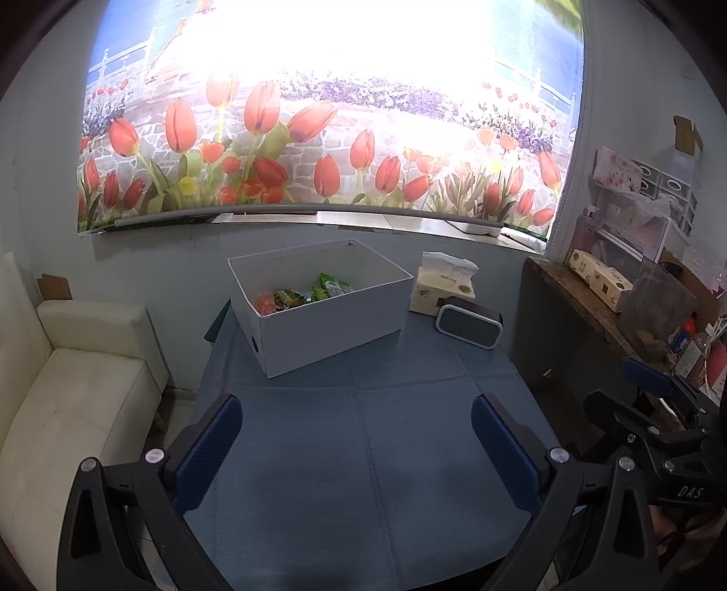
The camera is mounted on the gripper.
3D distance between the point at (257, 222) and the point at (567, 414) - 162.8 cm
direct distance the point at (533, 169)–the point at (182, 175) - 96.0 cm
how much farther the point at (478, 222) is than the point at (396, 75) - 27.4 cm
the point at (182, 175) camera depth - 49.9 cm
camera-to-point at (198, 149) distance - 47.7 cm
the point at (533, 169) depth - 64.3 cm
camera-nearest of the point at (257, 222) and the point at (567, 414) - The point at (257, 222)
